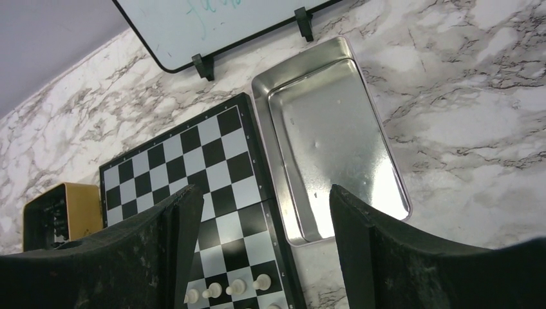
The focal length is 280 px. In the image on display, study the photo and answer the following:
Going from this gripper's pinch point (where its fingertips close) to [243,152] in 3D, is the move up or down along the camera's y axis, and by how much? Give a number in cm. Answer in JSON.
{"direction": "up", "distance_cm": 2.4}

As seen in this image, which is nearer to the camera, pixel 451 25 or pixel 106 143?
pixel 451 25

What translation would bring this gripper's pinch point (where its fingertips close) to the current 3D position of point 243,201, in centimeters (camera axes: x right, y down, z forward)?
(-3.1, 3.4, 17.7)

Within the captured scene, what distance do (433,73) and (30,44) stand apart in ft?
2.216

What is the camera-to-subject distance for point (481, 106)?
0.852ft

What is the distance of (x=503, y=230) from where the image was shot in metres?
0.236

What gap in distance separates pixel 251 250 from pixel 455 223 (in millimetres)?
204

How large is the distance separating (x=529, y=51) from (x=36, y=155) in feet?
2.582

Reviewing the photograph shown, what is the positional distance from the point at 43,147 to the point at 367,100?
2.043 ft

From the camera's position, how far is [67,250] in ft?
0.221

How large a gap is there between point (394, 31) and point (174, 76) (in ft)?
1.049

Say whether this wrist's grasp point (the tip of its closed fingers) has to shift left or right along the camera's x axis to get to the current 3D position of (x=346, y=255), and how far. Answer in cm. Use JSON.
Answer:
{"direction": "right", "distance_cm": 3.5}

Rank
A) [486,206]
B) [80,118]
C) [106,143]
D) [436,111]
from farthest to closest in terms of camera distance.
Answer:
[80,118]
[106,143]
[436,111]
[486,206]

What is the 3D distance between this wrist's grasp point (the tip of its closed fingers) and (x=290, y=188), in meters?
0.175

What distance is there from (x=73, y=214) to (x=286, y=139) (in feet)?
1.106

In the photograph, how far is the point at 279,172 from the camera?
33.2 centimetres

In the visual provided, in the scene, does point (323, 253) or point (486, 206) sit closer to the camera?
point (486, 206)

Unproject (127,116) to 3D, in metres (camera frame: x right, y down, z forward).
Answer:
(-0.246, -0.066, 0.467)

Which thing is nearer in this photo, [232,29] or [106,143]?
[232,29]

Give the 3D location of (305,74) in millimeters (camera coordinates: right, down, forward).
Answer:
(37, -99, 337)

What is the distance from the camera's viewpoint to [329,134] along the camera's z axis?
314mm

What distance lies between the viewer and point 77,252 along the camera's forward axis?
2.47 inches

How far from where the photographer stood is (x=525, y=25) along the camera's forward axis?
258 millimetres

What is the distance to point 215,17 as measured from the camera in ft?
1.141

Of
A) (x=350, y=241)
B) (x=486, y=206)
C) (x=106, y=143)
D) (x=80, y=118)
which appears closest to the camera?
(x=350, y=241)

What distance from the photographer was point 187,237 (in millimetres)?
125

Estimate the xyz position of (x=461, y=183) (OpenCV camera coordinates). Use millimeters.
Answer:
(172, 25, 255)
